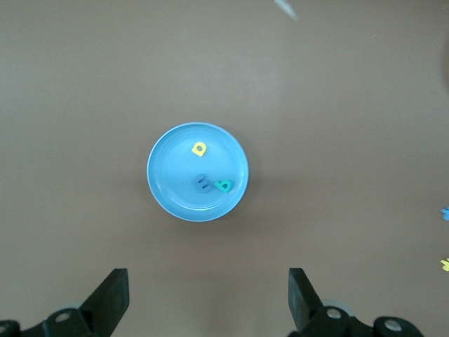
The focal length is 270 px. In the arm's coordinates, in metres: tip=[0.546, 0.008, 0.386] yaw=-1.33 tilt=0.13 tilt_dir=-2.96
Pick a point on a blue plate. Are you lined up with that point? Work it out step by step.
Blue plate: at (197, 168)
Going straight down, the gripper lands at: (222, 161)
Error right in the picture ≈ -0.051 m
Error up in the picture ≈ -0.014 m
Picture right, in the arm's axes = (cos(yaw), sin(yaw)) = (cos(-1.33), sin(-1.33)) = (0.238, -0.971)
Picture up, in the arm's axes = (-sin(yaw), cos(yaw)) = (0.971, 0.238)
Move = error right * picture right + error up * picture up = -0.051 * (0.238, -0.971) + (-0.014) * (0.971, 0.238) = (-0.026, 0.046) m
Target = tip + move = (0.546, 0.008) + (-0.026, 0.046) = (0.520, 0.054) m
Length of the move = sqrt((-0.026)^2 + 0.046^2) = 0.053 m
Lined up (within 0.02 m)? 0.053 >= 0.02, so no
